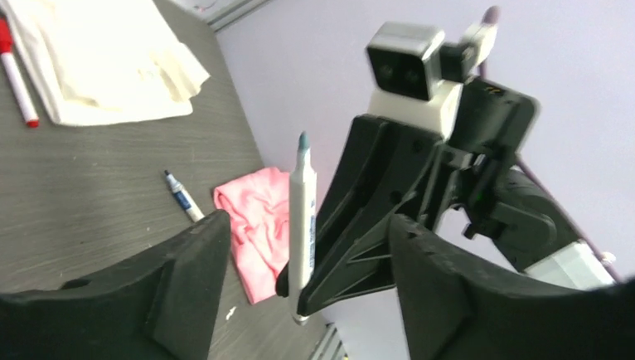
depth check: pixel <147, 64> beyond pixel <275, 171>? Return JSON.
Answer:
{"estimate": false}
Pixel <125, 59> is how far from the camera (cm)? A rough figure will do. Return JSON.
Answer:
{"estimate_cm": 45}
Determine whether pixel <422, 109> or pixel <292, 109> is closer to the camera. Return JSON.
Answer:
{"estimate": "pixel <422, 109>"}
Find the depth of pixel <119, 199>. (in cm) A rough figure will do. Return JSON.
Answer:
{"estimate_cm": 39}
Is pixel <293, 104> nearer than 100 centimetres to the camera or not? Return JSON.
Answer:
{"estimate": true}
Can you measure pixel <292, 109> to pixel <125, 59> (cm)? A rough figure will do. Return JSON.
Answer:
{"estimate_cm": 39}
